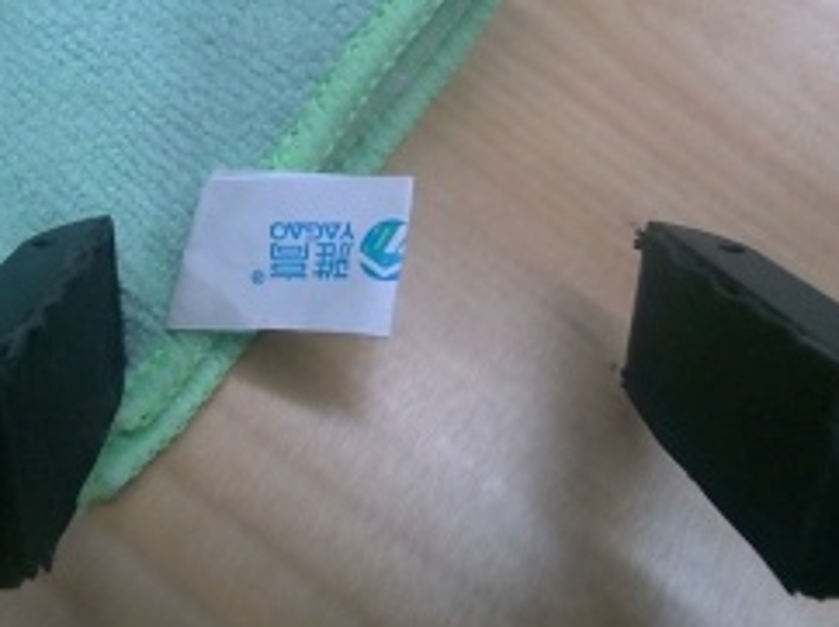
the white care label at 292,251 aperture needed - 2 centimetres
